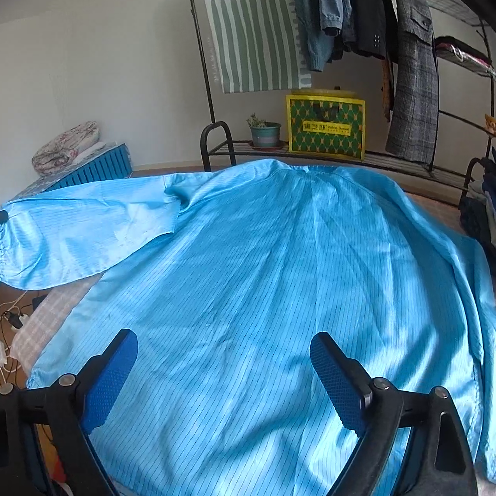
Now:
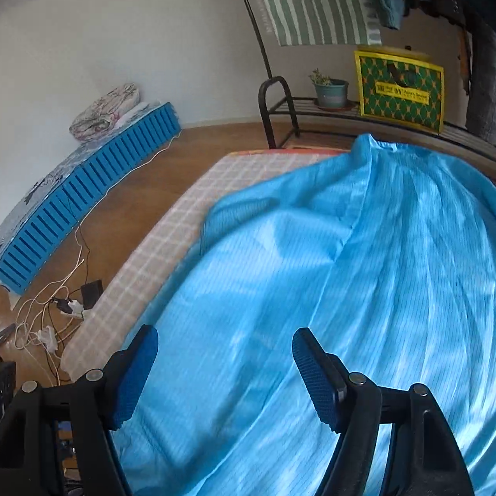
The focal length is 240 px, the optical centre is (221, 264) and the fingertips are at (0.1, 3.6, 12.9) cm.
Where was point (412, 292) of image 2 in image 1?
[300, 255]
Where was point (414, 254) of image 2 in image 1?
[304, 231]
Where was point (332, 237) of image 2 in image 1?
[234, 227]
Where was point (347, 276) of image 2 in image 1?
[245, 250]
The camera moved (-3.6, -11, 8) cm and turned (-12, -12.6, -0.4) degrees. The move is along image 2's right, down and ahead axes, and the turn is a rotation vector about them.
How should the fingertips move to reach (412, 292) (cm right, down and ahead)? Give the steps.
Same point in image 1: (300, 255)
Lens distortion: too large to triangulate
Depth ≈ 20.8 cm
Right of the camera ≈ 21.9 cm
Down from the camera ≈ 3.2 cm
Offset = (right, down, depth) - fingertips = (21.9, 3.2, 20.8) - (0.1, 3.6, 12.9) = (21.8, -0.4, 7.9) cm
Is that point where the fingertips would close? no
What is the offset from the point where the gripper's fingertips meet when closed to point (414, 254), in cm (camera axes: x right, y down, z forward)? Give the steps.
Same point in image 1: (304, 231)
Lens distortion: noticeable, but triangulation still works here
Without the rotation = (304, 231) rotated by (12, 12.6, 0.4) degrees = (377, 171)
Shift in y = 171 - 254 = -83 px
Pixels from centre = 171 - 264 = -93 px
Depth = (focal length · move down - pixels from centre · move ahead) / shift = (240 · (-11) - (-93) · 8) / (-83) = (-2640 - (-744)) / (-83) = -1896 / (-83) = 22.8 cm
Right of the camera ≈ 24.2 cm
Down from the camera ≈ -1.2 cm
Offset = (right, down, depth) - fingertips = (24.2, -1.2, 22.8) - (0.1, 3.6, 12.9) = (24.1, -4.8, 9.9) cm
Is that point where the fingertips would close? no
